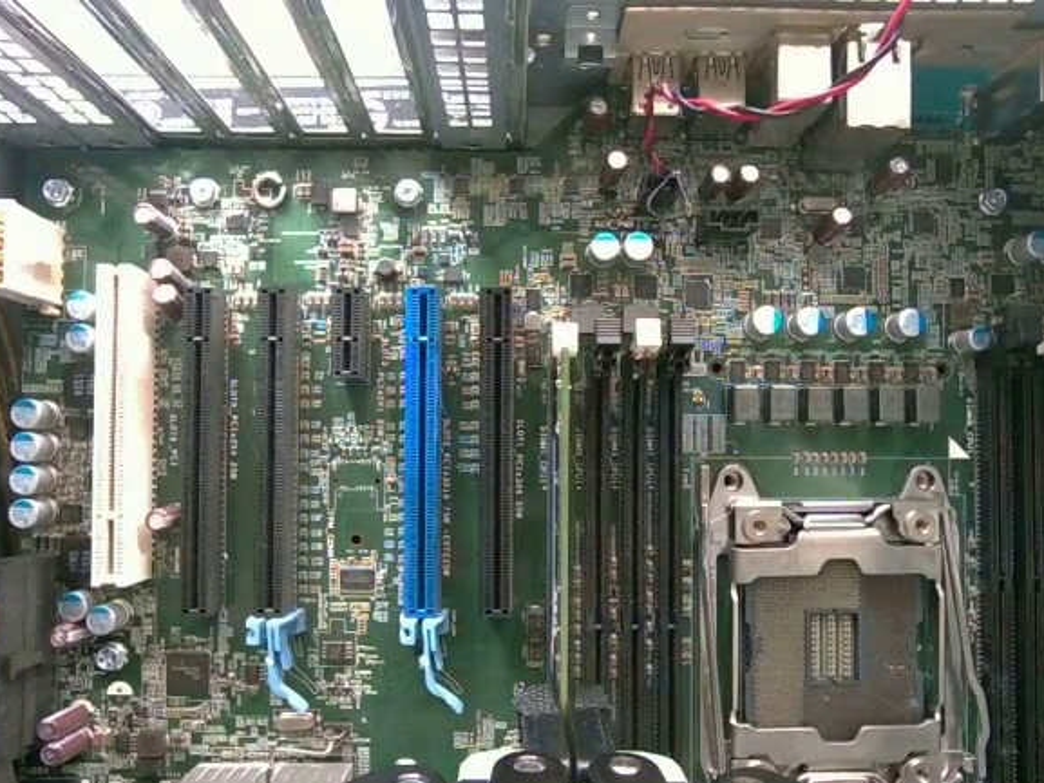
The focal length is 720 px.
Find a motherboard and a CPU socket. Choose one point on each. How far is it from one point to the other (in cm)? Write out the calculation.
Motherboard: pixel (422, 442), depth ≈ 19.8 cm
CPU socket: pixel (844, 695), depth ≈ 20.0 cm
Difference in the image plane ≈ 13.9 cm
Depth difference = 20.0 - 19.8 = 0.2 cm
Straight-line distance = √(difference in the image plane² + depth difference²) = √(13.9² + 0.2²) = 13.9 cm
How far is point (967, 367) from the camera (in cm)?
20.7
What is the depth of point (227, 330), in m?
0.20
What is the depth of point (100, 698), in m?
0.20
